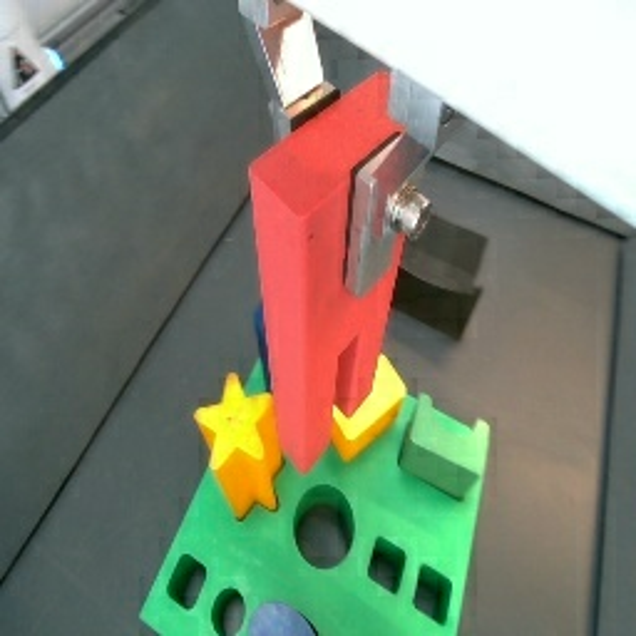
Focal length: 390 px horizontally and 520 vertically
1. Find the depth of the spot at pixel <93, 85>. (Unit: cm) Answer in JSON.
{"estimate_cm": 43}
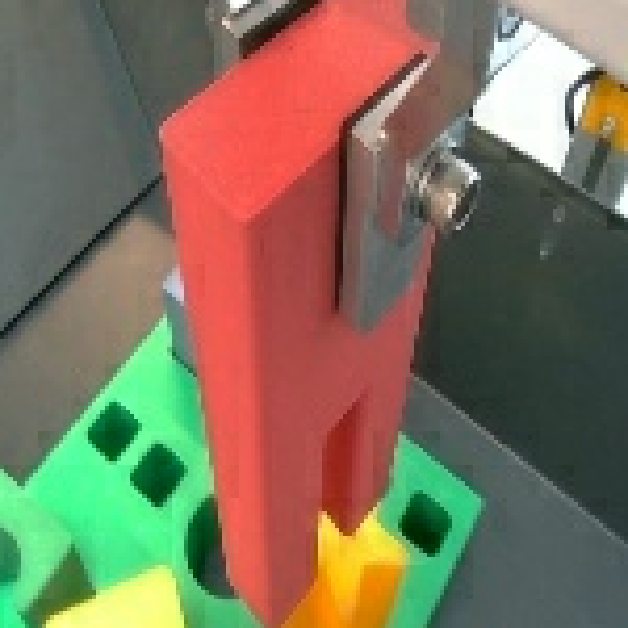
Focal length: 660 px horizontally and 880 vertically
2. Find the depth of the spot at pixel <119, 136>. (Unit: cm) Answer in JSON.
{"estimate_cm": 57}
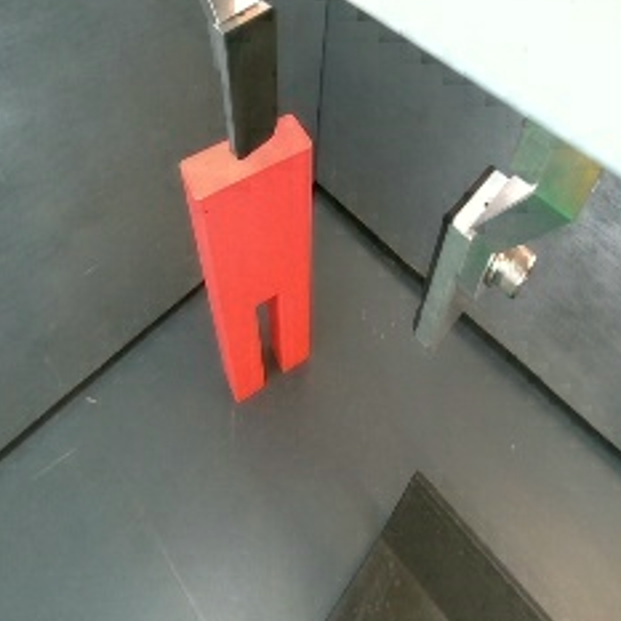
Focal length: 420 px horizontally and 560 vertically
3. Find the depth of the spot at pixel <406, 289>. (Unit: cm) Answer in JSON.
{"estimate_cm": 36}
